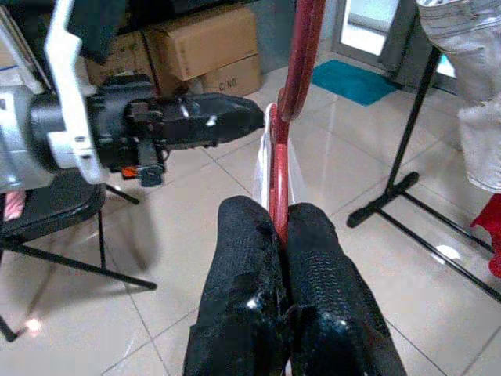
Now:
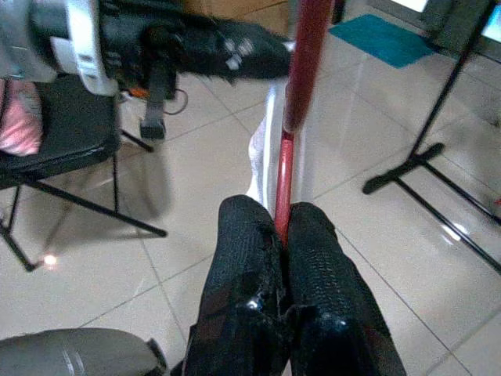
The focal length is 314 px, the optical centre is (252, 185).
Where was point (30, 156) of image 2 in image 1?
[13, 220]
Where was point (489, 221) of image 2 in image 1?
[471, 243]
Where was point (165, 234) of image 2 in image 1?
[154, 287]
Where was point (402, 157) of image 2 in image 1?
[381, 188]
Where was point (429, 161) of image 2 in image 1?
[406, 190]
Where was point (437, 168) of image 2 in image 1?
[415, 196]
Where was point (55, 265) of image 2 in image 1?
[38, 332]
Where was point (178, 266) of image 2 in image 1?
[169, 320]
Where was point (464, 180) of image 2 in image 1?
[442, 205]
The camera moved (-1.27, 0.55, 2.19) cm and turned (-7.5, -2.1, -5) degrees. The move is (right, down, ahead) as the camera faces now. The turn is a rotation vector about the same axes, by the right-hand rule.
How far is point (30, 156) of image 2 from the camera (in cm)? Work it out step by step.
In image 1: (13, 220)
Lens distortion: small
Without the rotation = (13, 220) rotated by (7.5, 2.1, 5) degrees = (31, 159)
Shift in y = 159 - 156 = 3 px, too small to triangulate
Estimated depth ≈ 74.3 cm
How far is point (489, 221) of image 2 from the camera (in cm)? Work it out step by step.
In image 1: (471, 243)
Lens distortion: small
Without the rotation = (471, 243) rotated by (7.5, 2.1, 5) degrees = (480, 222)
Shift in x = 480 - 489 = -9 px, too small to triangulate
Estimated depth ≈ 95.5 cm
